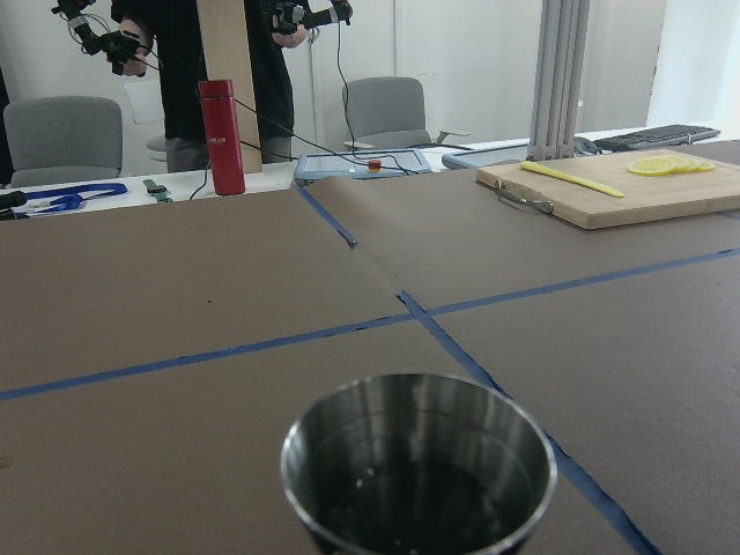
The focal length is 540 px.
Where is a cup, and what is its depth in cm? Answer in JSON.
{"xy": [405, 463], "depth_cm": 20.4}
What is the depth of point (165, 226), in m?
0.608
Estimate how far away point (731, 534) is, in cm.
21.5
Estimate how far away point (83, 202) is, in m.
1.096
